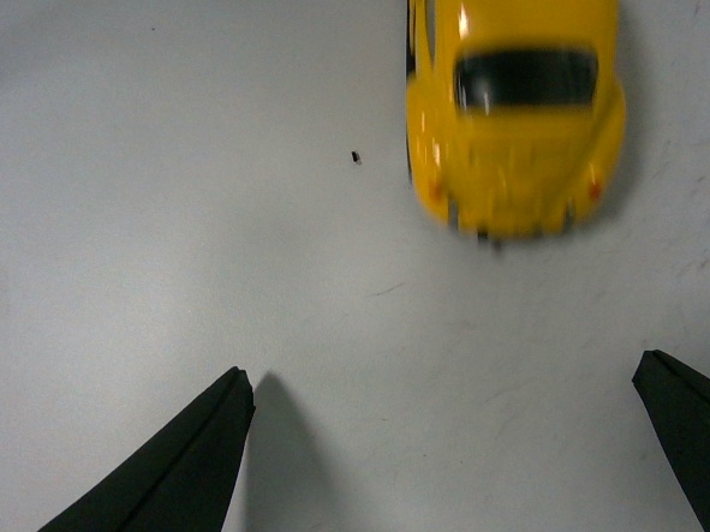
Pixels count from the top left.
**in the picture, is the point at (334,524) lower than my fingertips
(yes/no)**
yes

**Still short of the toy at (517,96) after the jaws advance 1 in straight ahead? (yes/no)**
no

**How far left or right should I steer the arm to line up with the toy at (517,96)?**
right 0.6 in

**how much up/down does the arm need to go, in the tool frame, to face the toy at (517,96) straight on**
up 2.1 in

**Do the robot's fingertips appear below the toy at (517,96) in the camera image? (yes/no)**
yes

